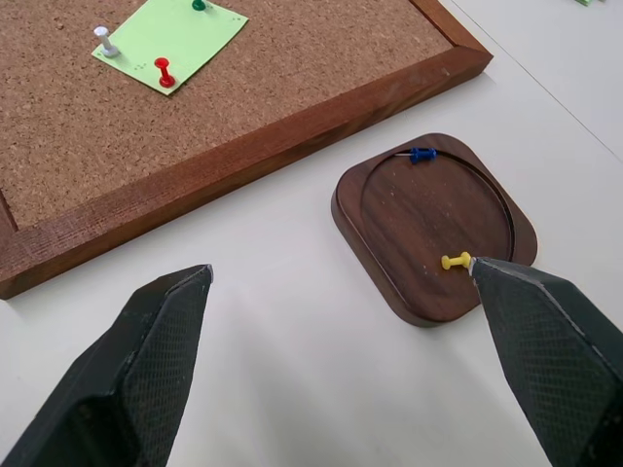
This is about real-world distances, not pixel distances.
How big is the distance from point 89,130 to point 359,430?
18.1 cm

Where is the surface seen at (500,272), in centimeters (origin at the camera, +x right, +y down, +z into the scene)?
(4.6, 0.9, 9.0)

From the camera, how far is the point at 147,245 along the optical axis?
6.83 inches

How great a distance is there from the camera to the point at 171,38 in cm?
21.0

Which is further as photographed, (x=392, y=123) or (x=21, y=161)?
(x=392, y=123)

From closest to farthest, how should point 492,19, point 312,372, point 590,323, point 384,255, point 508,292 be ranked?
point 590,323
point 508,292
point 312,372
point 384,255
point 492,19

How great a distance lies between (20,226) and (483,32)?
31.3 centimetres

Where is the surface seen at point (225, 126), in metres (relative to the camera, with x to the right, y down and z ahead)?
(-0.041, -0.054, 0.193)

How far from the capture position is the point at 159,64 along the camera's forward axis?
0.188 meters

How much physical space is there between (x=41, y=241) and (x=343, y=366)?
5.35 inches

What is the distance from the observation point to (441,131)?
0.758ft

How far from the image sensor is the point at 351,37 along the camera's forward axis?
0.775ft

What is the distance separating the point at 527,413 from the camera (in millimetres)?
79

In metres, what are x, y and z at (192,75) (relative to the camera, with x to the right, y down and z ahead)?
(-0.060, -0.085, 0.203)

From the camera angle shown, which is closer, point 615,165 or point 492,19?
point 615,165

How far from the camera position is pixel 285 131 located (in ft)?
0.645

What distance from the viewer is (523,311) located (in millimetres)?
80

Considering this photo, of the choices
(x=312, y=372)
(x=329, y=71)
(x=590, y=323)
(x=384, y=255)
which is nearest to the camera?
(x=590, y=323)

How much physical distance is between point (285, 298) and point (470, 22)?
252 millimetres

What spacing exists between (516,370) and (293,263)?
0.371 feet

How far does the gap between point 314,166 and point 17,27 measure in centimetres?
16.9

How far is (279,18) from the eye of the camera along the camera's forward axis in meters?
0.232
